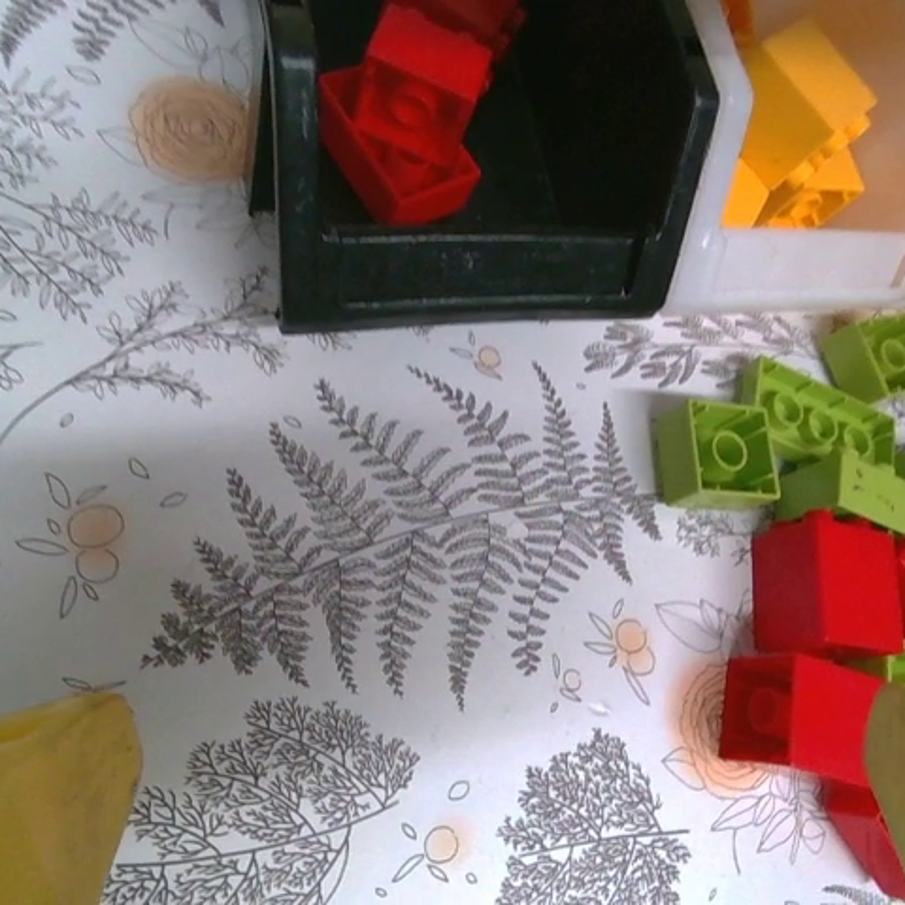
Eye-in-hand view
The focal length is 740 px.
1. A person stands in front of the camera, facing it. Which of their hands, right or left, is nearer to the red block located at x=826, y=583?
left
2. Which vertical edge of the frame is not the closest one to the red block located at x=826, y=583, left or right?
left
